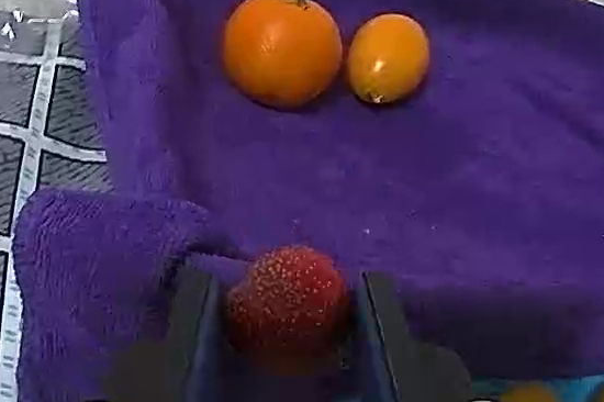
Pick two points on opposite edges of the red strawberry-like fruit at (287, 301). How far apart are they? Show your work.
True size ≈ 2.2 cm
Endpoints: (287, 246), (287, 371)
Apparent size = 371 − 246 = 125 px
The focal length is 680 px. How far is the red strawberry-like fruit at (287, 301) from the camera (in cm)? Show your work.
Depth = focal length × true size ÷ apparent size = 680 × 2.2 ÷ 125 = 12.0 cm
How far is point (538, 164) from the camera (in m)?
0.271
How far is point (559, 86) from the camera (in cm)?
33.5
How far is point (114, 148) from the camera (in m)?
0.170
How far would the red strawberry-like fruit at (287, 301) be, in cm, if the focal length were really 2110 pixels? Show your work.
Depth = focal length × true size ÷ apparent size = 2110 × 2.2 ÷ 125 = 37.1 cm
